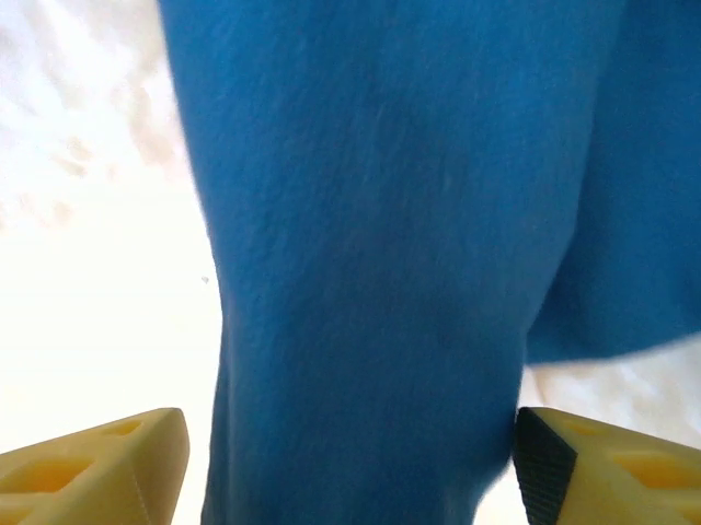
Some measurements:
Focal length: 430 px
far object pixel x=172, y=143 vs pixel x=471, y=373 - pixel x=172, y=143
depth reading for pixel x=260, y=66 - 6.3 cm
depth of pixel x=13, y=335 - 18.4 cm
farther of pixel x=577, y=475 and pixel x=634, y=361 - pixel x=634, y=361
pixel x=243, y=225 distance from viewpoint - 7.0 cm
